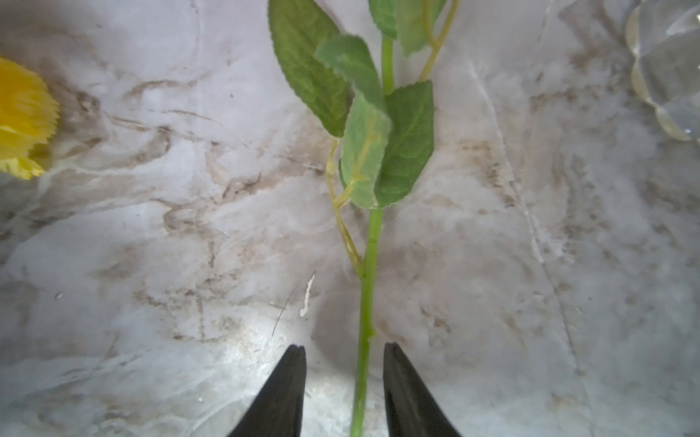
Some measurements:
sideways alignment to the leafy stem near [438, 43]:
right: 3.9 cm
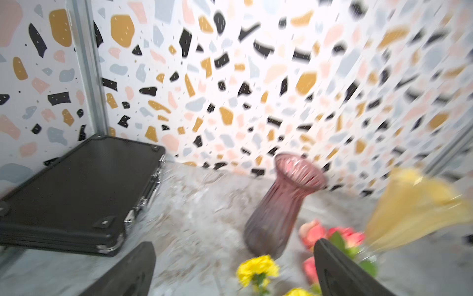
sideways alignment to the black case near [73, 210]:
left: 27.9 cm
